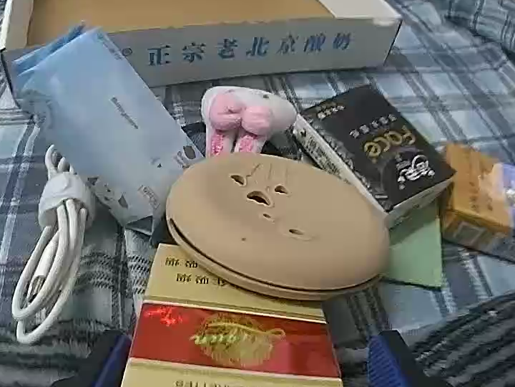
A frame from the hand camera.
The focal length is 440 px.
[request] In this picture, how far from the camera is the soft pale-blue tissue pack? Answer in metres. A rough figure will do. Format: JSON
[reply] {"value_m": 0.15}
[request] Depth of the fluffy pink-and-white plush from the viewer? Answer in metres. A rough figure will do. Format: JSON
[reply] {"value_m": 0.19}
[request] What would you say the width of the round tan disc is? Answer in metres. A rough figure will do. Format: JSON
[reply] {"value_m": 0.07}
[request] Which sits closer to the camera, the black packet or the red-and-gold cigarette carton, in this frame? Format: JSON
[reply] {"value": "red-and-gold cigarette carton"}
[request] What is the depth value of the round tan disc? Answer in metres. A rough figure will do. Format: JSON
[reply] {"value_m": 0.13}
